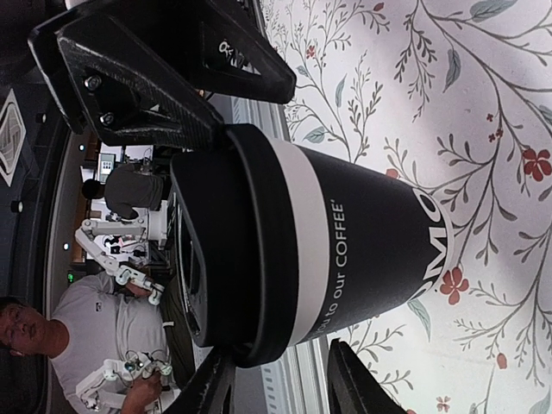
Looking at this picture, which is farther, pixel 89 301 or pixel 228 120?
pixel 89 301

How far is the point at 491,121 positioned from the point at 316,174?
0.103 meters

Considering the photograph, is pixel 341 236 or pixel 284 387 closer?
pixel 341 236

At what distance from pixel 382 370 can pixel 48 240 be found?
505.8cm

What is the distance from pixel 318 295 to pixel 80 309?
1.144 metres

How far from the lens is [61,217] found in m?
3.846

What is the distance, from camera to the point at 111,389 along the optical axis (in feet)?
2.429

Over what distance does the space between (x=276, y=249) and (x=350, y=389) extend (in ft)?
0.143

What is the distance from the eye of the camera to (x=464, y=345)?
11.7 cm

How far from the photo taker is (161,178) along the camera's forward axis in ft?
9.304

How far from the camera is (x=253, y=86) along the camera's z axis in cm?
12.8

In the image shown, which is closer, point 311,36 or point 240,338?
point 240,338

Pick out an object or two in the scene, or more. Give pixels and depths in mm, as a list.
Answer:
- cup (345, 250): 83 mm

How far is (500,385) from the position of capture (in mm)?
94

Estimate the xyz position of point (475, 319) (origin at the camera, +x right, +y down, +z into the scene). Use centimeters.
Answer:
(9.8, 5.6, 11.5)

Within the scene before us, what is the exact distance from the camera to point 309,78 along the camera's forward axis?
0.874ft

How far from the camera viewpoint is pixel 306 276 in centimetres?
7.6

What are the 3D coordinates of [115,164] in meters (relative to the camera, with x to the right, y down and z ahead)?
(-1.881, -0.473, 3.042)
